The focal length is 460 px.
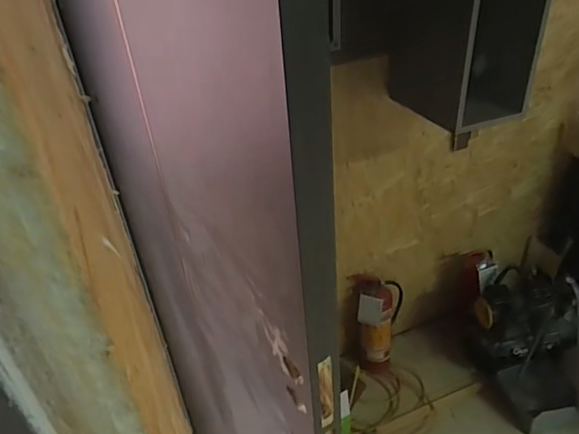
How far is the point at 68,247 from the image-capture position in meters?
0.114

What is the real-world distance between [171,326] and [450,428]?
3.490ft

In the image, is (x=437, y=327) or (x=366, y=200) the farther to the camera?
(x=437, y=327)

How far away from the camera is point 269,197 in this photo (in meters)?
0.454

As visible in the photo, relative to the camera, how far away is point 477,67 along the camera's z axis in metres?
1.315

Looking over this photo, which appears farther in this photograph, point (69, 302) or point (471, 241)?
point (471, 241)

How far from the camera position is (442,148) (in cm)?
161.0

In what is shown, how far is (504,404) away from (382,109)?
1147 mm

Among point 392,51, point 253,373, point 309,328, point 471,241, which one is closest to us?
point 309,328

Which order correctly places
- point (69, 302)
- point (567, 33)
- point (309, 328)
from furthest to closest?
1. point (567, 33)
2. point (309, 328)
3. point (69, 302)

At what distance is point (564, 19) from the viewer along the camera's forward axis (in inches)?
58.79

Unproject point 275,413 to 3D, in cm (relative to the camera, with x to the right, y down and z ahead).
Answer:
(-2.2, 30.1, 71.0)

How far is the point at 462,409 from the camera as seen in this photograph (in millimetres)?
1681

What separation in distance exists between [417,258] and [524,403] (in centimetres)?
62.0

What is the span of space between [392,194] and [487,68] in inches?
20.74

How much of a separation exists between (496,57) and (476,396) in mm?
1200

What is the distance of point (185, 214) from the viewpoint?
722 mm

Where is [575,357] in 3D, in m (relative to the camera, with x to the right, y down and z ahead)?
(0.988, 0.488, 1.608)

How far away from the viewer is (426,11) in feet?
3.955

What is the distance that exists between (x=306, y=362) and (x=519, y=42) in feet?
3.431

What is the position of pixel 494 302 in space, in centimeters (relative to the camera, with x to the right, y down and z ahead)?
(73.6, 30.6, 166.4)

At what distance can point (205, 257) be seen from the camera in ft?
2.357

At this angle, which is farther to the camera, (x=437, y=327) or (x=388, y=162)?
(x=437, y=327)
